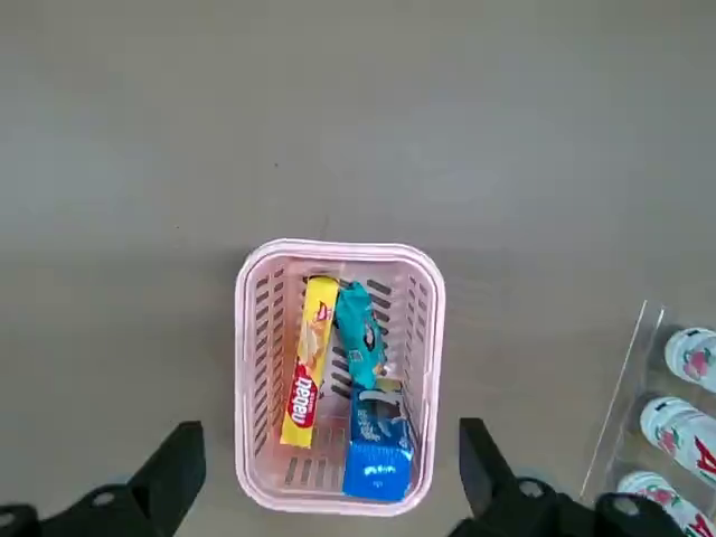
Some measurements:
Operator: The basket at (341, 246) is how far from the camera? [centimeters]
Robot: 40.4cm
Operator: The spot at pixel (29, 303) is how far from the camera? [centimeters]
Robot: 57.1cm
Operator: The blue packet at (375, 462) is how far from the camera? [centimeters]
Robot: 40.2cm
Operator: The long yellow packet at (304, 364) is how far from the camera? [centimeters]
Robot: 47.8cm
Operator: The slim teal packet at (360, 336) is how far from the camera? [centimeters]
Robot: 52.0cm
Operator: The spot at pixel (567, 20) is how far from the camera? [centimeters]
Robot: 51.6cm
